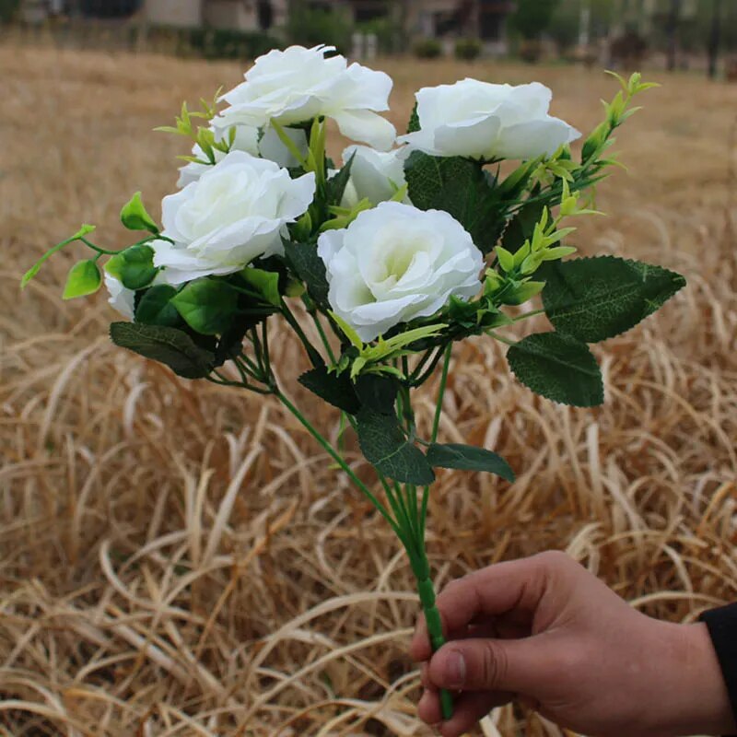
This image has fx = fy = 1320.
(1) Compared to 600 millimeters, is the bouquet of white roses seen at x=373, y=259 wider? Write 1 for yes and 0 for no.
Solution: 0
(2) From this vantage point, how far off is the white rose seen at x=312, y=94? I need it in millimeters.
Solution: Approximately 595 millimeters
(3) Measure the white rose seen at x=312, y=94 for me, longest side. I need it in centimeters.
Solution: Approximately 7.4 centimeters
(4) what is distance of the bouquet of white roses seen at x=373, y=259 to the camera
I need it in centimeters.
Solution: Approximately 57.2 centimeters
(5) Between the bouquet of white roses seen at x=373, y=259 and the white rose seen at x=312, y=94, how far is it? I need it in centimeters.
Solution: Approximately 8.5 centimeters
